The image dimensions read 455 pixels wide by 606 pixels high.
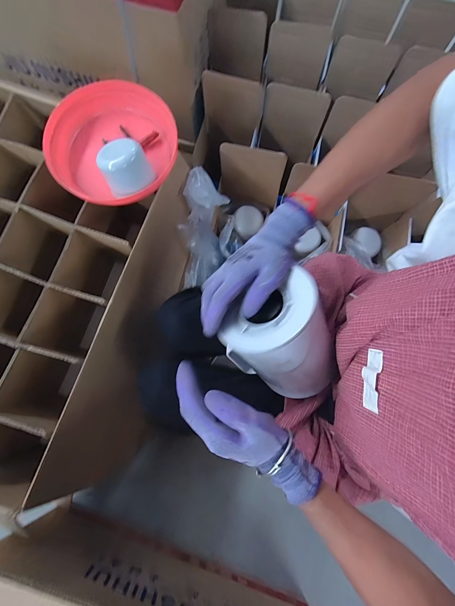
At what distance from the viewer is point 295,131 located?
0.65 meters

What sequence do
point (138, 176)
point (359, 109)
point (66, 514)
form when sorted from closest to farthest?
point (138, 176) → point (359, 109) → point (66, 514)

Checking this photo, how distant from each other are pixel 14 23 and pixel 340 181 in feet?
3.00

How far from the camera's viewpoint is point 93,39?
610 millimetres

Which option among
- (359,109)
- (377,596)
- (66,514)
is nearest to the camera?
(377,596)

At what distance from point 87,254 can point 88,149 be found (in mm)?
200

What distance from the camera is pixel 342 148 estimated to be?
0.30 metres

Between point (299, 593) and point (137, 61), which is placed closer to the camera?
point (137, 61)

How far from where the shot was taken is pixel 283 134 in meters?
0.67

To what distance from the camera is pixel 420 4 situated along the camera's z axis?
593 mm

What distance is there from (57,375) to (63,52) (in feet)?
2.63

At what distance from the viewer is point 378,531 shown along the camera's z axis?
0.28 m

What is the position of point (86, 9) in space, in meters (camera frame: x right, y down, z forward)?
(-0.292, -0.607, 0.554)

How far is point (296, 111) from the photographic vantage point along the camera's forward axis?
1.955 ft

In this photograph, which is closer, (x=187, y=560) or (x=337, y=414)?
(x=337, y=414)

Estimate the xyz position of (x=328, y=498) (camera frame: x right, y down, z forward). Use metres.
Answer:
(0.107, 0.206, 0.282)

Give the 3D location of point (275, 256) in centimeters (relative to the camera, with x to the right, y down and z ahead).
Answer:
(5.7, -5.6, 32.1)

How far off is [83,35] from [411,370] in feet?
2.99

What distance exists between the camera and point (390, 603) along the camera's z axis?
23.5 centimetres

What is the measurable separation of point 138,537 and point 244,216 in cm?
88.8

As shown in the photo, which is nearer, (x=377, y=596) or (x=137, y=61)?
(x=377, y=596)

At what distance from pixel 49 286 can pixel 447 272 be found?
554 mm

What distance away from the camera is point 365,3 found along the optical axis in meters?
0.62
